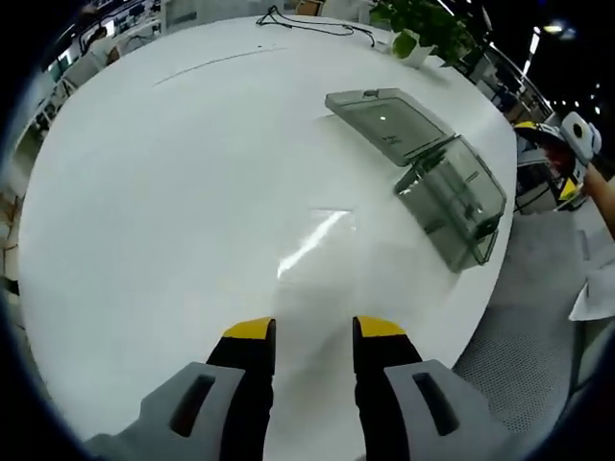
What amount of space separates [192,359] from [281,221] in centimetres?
12.8

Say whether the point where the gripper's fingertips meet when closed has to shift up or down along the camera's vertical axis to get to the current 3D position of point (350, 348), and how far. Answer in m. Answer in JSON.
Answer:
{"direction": "down", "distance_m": 0.030}

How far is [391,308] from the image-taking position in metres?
0.15

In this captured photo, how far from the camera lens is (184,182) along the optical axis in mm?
151

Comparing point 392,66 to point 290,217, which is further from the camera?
point 392,66

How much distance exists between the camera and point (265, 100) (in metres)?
0.21

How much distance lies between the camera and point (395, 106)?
229 mm

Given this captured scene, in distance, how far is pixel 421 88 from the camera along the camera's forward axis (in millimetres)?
358

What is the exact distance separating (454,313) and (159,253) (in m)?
0.28

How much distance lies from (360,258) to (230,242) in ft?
0.34

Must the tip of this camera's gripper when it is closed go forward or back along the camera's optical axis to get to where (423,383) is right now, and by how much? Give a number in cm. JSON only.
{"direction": "back", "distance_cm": 6.7}

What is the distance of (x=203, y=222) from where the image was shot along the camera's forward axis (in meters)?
0.14

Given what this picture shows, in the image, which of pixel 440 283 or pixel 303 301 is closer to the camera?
pixel 303 301

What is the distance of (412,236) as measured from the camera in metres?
0.18

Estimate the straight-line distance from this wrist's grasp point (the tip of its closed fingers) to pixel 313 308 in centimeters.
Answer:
2.2

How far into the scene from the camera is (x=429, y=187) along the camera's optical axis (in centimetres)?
15.0

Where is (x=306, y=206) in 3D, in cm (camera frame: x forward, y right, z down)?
(16.6, -0.5, -1.8)

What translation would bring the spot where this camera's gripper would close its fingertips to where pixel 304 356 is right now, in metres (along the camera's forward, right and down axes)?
(0.007, -0.009, 0.031)

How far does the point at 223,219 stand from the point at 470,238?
0.677 feet

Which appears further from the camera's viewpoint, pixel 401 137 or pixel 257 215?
pixel 401 137

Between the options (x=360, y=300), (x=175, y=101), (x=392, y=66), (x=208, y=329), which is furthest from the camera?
(x=392, y=66)

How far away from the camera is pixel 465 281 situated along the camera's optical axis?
174 millimetres

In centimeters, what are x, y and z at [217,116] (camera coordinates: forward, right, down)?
(18.8, -10.8, -12.9)

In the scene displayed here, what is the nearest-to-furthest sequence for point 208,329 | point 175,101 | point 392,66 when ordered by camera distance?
1. point 208,329
2. point 175,101
3. point 392,66

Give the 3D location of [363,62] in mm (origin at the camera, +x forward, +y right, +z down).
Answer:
(339, 119, -384)

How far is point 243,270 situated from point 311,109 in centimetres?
20.2

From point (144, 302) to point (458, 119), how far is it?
25.07 inches
